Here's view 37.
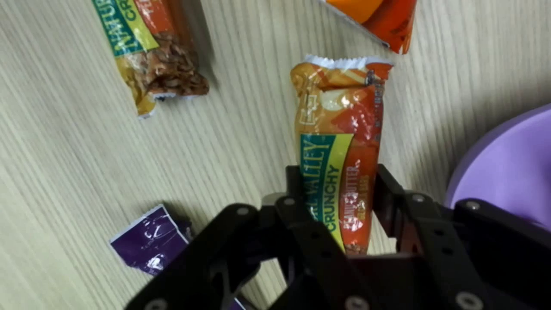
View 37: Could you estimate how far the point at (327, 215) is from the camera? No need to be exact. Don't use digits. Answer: one hundred fifty-eight millimetres
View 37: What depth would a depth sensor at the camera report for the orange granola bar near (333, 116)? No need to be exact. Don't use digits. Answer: one hundred forty-six millimetres
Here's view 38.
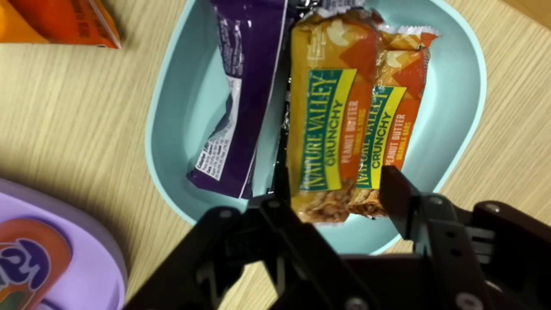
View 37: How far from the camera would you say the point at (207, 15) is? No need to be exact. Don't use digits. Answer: one hundred eighty-two millimetres
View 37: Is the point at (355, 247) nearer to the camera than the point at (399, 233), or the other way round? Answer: the point at (399, 233)
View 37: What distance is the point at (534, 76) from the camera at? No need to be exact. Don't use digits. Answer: one hundred eighty-seven millimetres
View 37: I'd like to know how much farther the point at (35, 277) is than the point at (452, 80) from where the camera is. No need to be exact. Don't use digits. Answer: fifty-six millimetres
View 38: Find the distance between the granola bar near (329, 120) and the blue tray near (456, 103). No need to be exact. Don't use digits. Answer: one hundred four millimetres
